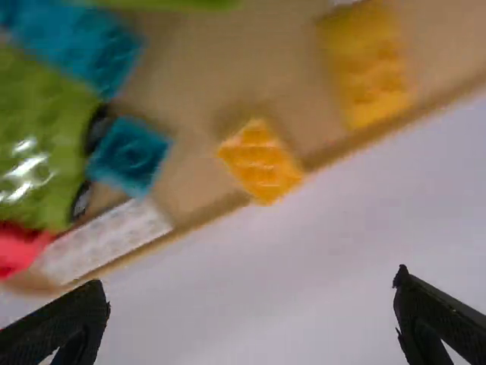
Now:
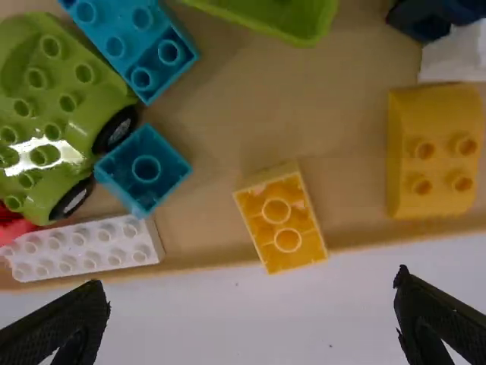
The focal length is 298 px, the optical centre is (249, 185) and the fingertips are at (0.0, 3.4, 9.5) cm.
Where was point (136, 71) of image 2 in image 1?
[96, 72]
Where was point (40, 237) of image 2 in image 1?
[64, 242]
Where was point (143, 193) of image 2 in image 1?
[138, 176]
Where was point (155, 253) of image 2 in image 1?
[165, 223]
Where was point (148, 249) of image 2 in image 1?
[157, 222]
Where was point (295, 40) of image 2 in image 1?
[216, 9]
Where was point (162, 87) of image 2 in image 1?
[123, 78]
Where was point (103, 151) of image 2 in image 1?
[90, 152]
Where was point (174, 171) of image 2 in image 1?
[158, 150]
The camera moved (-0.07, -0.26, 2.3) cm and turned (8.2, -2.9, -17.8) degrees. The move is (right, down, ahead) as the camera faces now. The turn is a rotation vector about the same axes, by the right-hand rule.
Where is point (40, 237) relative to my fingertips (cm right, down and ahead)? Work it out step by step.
Match in image 1: (64, 242)
Lens distortion: small
Without the rotation = (64, 242) rotated by (-8.2, 2.9, 17.8) degrees = (65, 227)
Shift in x = 65 − 40 = 25 px
Pixels from centre = 65 − 249 = -184 px
Depth = (focal length × move right − pixels from centre × move ahead) ÷ shift = (298 × (-0.07) − (-184) × 2.3) ÷ 25 = (-20.86 − (-423.2)) ÷ 25 = 402.34 ÷ 25 = 16.1 cm
Right of the camera ≈ -11.5 cm
Down from the camera ≈ 2.9 cm
From the fingertips = (right, down, depth) − fingertips = (-11.5, 2.9, 16.1) − (0.0, 3.4, 9.5) = (-11.5, -0.5, 6.6) cm
Is that point where the fingertips would close? no
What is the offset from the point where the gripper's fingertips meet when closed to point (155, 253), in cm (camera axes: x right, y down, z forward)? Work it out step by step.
Match in image 1: (165, 223)
Lens distortion: small
Without the rotation = (165, 223) rotated by (-8.2, 2.9, 17.8) degrees = (165, 240)
Shift in y = 240 − 253 = -13 px
Pixels from centre = 240 − 185 = 55 px
Depth = (focal length × move down − pixels from centre × move ahead) ÷ shift = (298 × (-0.26) − 55 × 2.3) ÷ (-13) = (-77.48 − 126.5) ÷ (-13) = -203.98 ÷ (-13) = 15.7 cm
Right of the camera = (x − centre x) × depth ÷ focal length = (155 − 249) × 15.7 ÷ 298 = -5.0 cm
Down from the camera = (y − centre y) × depth ÷ focal length = (253 − 185) × 15.7 ÷ 298 = 3.6 cm
From the fingertips = (right, down, depth) − fingertips = (-5.0, 3.6, 15.7) − (0.0, 3.4, 9.5) = (-5.0, 0.2, 6.2) cm
Is that point where the fingertips would close? no
